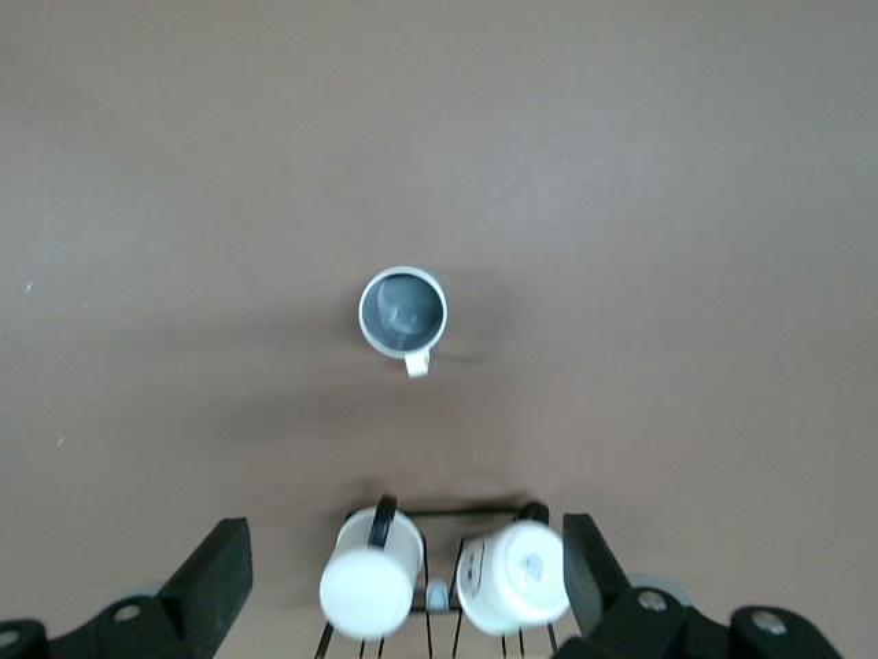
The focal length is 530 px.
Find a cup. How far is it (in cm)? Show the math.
Position in the image: (404, 308)
Edge pixels: (386, 354), (419, 269)
Size in the image = √((419 − 386)² + (354 − 269)²) = 91 px
Physical size ≈ 9.4 cm
Distance = focal length × physical size / size in the image = 530 × 9.4 / 91 = 54.7 cm
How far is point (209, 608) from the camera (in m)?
0.12
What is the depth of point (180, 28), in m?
0.54
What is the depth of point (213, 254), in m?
0.58
